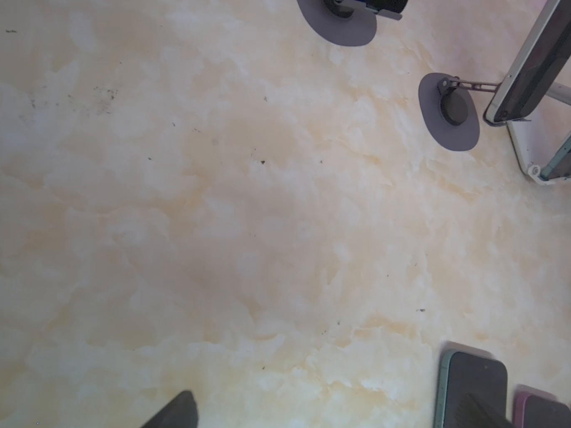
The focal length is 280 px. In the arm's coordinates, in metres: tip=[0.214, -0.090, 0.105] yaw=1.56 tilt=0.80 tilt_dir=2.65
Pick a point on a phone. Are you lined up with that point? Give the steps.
Phone: pixel (467, 372)
Spot straight below the gripper: (263, 363)
Offset right in the image ≈ 0.168 m
Offset up in the image ≈ -0.016 m
Image right, in the arm's axes = (cos(yaw), sin(yaw)) = (cos(1.56), sin(1.56)) = (0.011, 1.000)
Image up, in the arm's axes = (-sin(yaw), cos(yaw)) = (-1.000, 0.011)
Move = offset right × image right + offset up × image up = 0.168 × (0.011, 1.000) + (-0.016) × (-1.000, 0.011) = (0.018, 0.168) m
New position = tip + move = (0.214, -0.090) + (0.018, 0.168) = (0.232, 0.078) m
Length of the move = √(0.018² + 0.168²) = 0.169 m
Lined up (within 0.02 m)? 0.169 ≥ 0.02, so no
